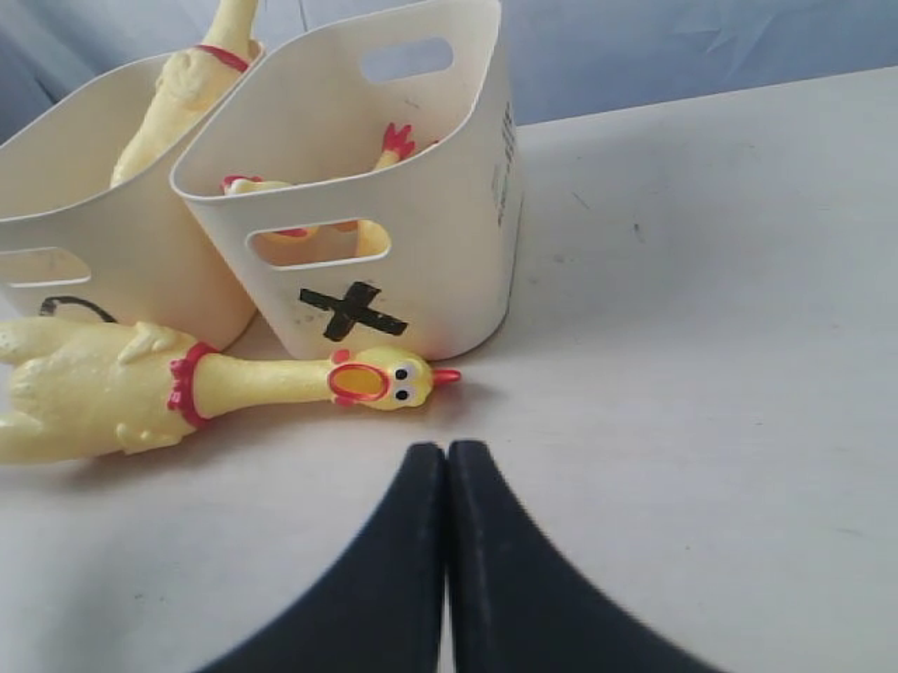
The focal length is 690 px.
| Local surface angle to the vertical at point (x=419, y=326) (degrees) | 5 |
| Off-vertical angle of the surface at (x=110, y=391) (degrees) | 47 |
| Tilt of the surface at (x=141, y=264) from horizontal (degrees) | 85 |
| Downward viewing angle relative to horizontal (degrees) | 41 |
